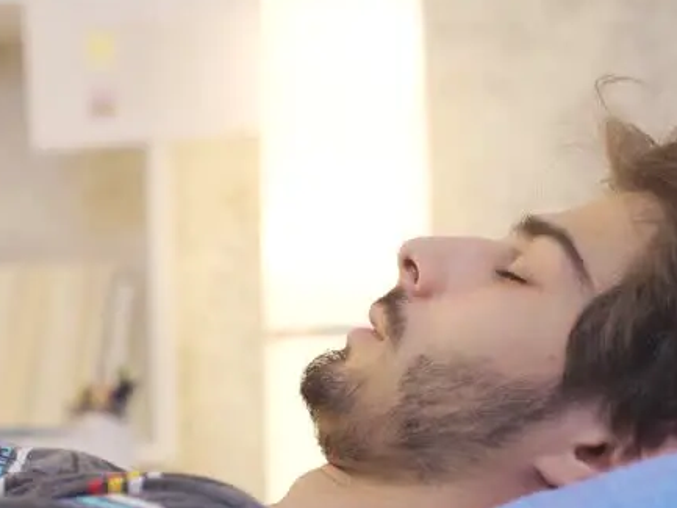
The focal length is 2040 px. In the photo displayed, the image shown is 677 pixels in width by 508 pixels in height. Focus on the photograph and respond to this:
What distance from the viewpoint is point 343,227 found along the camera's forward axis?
99.2 inches

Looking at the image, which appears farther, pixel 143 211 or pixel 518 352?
pixel 143 211

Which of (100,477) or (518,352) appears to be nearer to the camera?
(100,477)

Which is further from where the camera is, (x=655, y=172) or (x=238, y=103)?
(x=238, y=103)

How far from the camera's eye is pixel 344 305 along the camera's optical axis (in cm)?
250

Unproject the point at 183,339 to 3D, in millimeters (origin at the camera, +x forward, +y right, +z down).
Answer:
(2954, -224, 125)

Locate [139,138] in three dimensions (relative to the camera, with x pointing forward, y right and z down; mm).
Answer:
(2797, -272, -159)

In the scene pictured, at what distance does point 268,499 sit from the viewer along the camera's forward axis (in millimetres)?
2784

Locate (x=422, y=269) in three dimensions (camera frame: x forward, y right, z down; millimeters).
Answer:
(1232, 50, 9)

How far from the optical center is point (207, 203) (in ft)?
9.74

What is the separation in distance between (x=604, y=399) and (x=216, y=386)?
1.80 meters

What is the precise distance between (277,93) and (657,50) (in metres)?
0.68

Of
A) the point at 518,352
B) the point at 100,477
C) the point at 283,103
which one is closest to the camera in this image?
the point at 100,477

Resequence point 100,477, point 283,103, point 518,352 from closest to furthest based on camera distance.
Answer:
point 100,477 < point 518,352 < point 283,103

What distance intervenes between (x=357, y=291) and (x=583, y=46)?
26.8 inches

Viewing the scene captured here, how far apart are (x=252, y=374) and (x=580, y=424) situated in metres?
1.80

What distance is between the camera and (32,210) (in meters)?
2.96

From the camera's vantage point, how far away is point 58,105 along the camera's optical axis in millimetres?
2788

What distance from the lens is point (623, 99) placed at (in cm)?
296

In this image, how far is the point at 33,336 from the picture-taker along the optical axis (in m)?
2.75

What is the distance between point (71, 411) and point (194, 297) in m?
0.32

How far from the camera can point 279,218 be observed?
100 inches

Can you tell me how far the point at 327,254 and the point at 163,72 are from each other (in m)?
0.45
